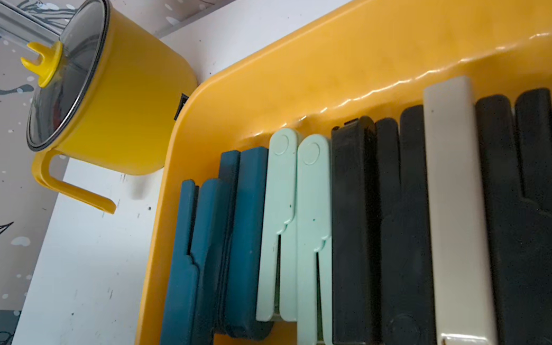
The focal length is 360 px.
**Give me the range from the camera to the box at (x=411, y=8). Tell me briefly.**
0.207 m from the camera.

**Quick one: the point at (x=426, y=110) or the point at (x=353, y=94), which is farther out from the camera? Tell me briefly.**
the point at (x=353, y=94)

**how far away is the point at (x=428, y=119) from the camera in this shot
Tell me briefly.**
I'd estimate 0.201 m.

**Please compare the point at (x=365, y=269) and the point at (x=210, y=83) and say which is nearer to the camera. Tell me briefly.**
Going with the point at (x=365, y=269).

